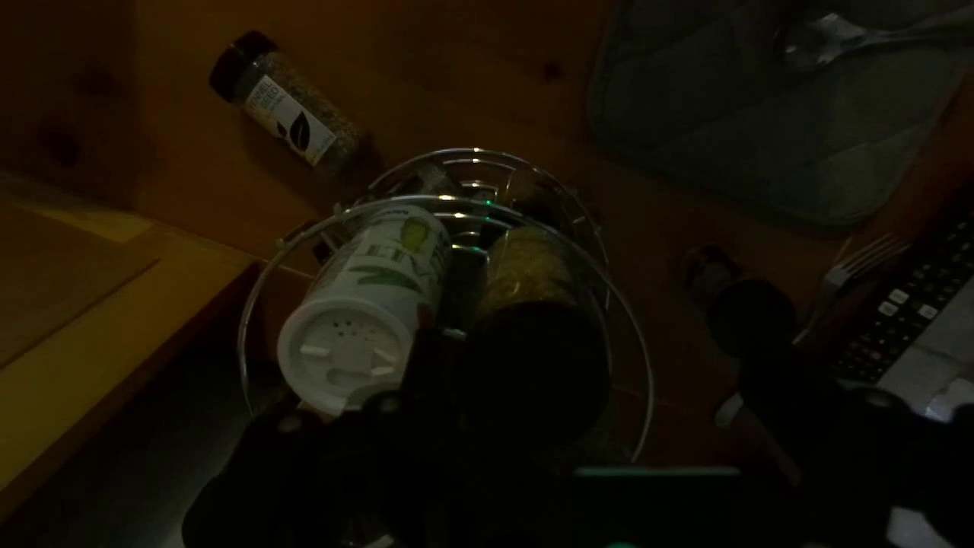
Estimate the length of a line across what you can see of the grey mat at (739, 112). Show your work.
Actual size ≈ 21.2 cm
Edges: (587, 112), (941, 112)
Apparent size = 941 - 587 = 354 px
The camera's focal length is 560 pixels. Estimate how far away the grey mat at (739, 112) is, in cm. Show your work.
Distance from the camera = focal length * actual size / apparent size = 560 * 21.2 / 354 = 33.5 cm
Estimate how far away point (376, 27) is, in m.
0.35
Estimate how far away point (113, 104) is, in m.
0.38
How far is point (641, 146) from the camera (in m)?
0.36
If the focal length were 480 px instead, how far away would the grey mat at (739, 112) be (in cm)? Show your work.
Distance from the camera = focal length * actual size / apparent size = 480 * 21.2 / 354 = 28.7 cm
